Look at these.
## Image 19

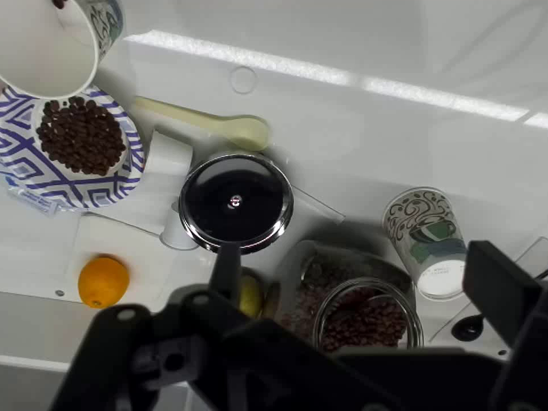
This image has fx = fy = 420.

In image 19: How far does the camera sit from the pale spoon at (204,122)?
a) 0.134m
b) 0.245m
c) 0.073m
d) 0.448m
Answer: d) 0.448m
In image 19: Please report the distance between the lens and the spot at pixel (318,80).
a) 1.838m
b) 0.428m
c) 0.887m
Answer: b) 0.428m
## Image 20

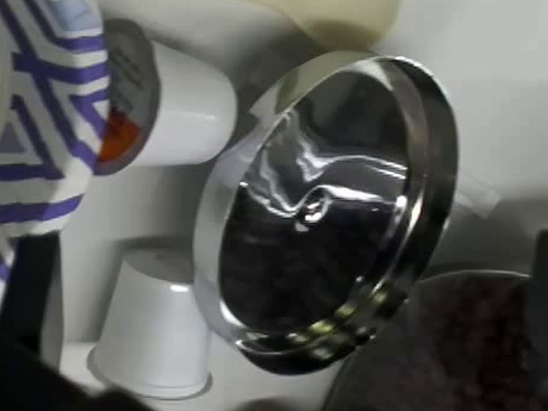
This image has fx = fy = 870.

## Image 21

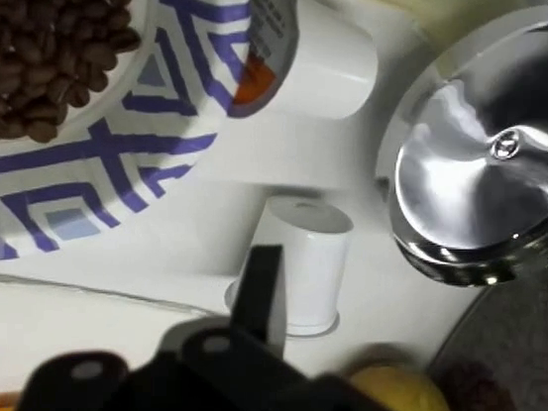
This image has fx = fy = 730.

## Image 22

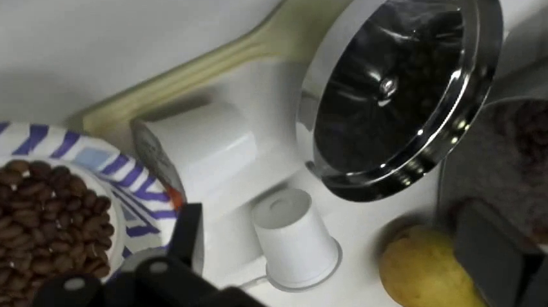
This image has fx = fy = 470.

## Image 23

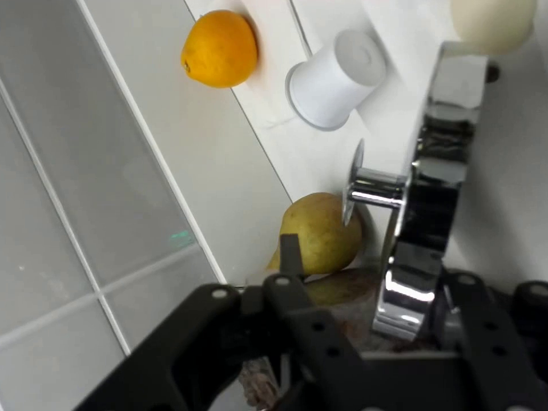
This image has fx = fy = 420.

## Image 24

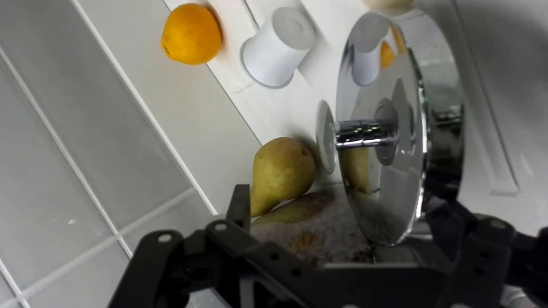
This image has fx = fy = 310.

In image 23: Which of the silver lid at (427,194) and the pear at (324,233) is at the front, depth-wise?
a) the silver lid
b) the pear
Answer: a) the silver lid
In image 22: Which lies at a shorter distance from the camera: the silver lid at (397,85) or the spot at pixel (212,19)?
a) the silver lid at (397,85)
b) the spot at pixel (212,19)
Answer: b) the spot at pixel (212,19)
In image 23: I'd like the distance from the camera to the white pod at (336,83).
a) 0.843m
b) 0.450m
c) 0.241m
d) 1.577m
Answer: c) 0.241m
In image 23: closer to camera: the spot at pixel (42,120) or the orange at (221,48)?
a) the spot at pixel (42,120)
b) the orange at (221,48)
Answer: b) the orange at (221,48)
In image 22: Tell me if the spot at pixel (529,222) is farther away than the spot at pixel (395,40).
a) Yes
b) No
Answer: a) Yes
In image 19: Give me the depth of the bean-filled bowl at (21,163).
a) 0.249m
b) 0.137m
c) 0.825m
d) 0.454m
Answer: d) 0.454m
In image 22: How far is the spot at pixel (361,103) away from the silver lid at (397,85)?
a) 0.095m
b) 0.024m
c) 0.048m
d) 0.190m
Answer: b) 0.024m
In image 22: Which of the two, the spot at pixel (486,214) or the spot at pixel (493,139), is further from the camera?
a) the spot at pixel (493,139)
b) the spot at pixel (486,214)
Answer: a) the spot at pixel (493,139)
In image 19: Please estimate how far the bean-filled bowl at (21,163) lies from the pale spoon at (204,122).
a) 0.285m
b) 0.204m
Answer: b) 0.204m
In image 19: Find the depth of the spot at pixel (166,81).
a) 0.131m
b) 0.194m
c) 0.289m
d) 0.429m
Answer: d) 0.429m
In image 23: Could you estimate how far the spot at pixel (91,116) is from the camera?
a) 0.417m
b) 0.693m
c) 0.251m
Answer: a) 0.417m
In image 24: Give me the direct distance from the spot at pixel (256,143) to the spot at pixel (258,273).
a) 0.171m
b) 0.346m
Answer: b) 0.346m
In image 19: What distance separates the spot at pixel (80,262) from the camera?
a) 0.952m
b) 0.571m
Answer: b) 0.571m
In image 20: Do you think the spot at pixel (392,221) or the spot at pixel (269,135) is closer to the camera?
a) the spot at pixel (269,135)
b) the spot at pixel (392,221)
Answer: a) the spot at pixel (269,135)
